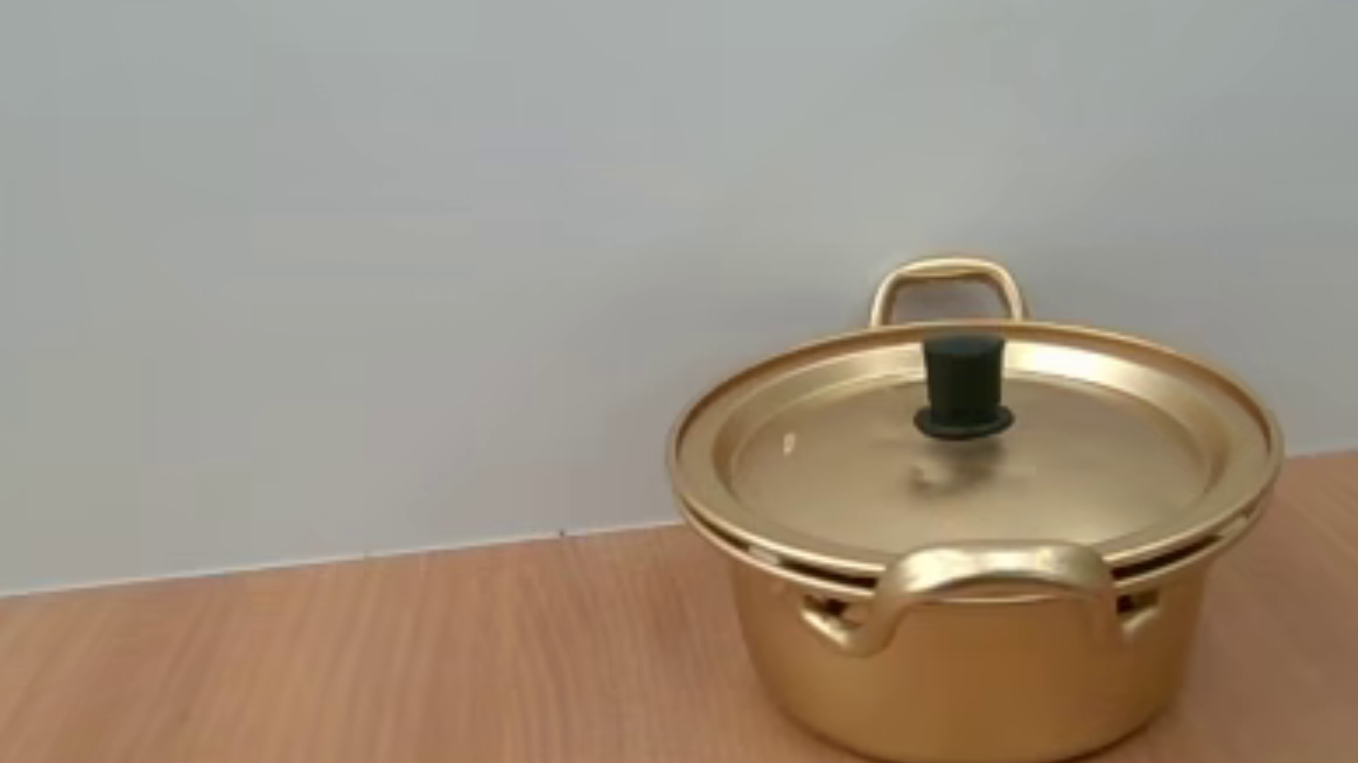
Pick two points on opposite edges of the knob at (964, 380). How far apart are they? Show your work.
Actual size ≈ 2.9 cm
Edges: (964, 334), (964, 439)
Size in pixels = 439 - 334 = 105 px
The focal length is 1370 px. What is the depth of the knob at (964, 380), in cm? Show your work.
Distance = focal length * actual size / size in pixels = 1370 * 2.9 / 105 = 37.8 cm
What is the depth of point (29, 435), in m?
0.476
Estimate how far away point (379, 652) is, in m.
0.448
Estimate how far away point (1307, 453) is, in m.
0.525
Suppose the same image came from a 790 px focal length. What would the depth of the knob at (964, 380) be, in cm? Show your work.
Distance = focal length * actual size / size in pixels = 790 * 2.9 / 105 = 21.8 cm
